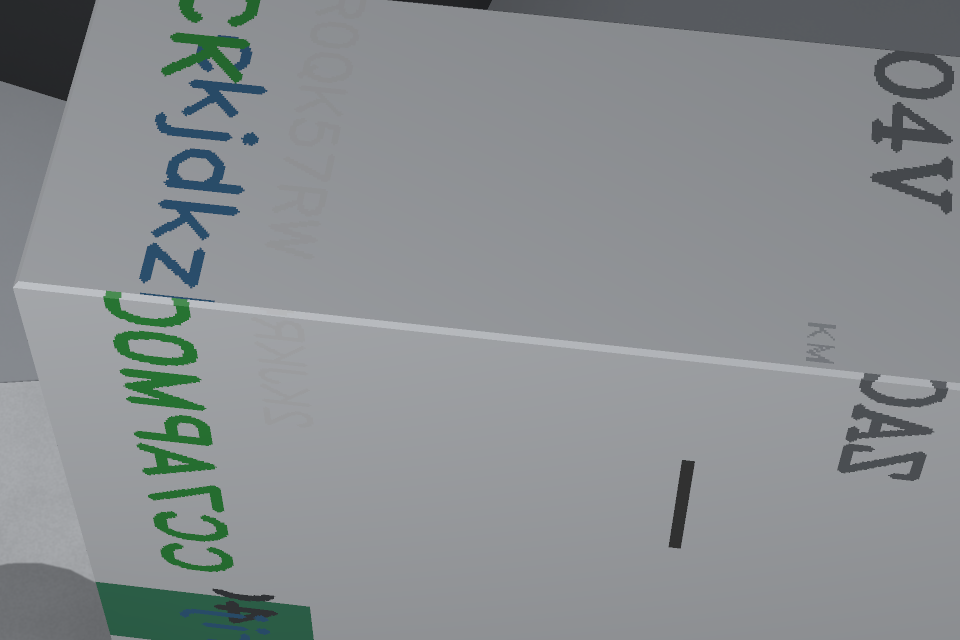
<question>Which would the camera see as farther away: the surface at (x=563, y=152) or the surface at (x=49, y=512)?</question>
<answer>From the camera's viewpoint, the farther of the surface at (x=563, y=152) and the surface at (x=49, y=512) is the surface at (x=49, y=512).</answer>
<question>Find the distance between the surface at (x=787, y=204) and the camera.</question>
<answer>Looking through the camera, the surface at (x=787, y=204) is about 373 millimeters away.</answer>
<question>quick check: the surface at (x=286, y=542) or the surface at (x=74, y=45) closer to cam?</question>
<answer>Between the surface at (x=286, y=542) and the surface at (x=74, y=45), the one that comes first in depth is the surface at (x=286, y=542).</answer>
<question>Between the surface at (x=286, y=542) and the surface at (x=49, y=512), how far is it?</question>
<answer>The estimated distance from the surface at (x=286, y=542) to the surface at (x=49, y=512) is 114 millimeters.</answer>
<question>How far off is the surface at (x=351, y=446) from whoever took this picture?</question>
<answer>Looking through the camera, the surface at (x=351, y=446) is about 391 millimeters away.</answer>
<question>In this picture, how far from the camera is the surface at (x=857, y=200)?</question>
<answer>Measured from the camera, the surface at (x=857, y=200) is 373 millimeters away.</answer>
